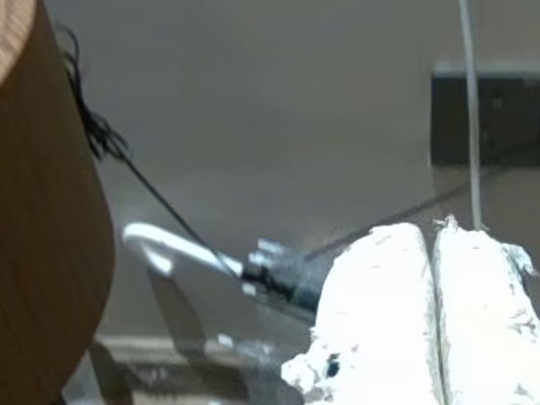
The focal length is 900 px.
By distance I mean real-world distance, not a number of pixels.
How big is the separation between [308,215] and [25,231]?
44.6cm

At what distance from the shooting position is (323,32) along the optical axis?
0.69 m

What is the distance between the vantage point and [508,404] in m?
0.08

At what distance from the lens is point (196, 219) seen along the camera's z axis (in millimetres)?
854

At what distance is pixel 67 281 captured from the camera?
439mm

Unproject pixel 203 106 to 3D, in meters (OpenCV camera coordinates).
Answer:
(-0.054, -0.077, 0.761)

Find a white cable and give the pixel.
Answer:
(466, 13)

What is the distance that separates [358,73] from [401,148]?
0.08 m

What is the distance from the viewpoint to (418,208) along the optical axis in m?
0.80

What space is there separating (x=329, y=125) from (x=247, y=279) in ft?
0.58

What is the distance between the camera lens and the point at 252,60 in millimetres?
722

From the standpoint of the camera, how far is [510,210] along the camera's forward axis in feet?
2.55

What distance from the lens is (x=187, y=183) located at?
82.2 centimetres

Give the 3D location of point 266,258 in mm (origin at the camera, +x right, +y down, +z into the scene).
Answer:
(-4, 53, 840)
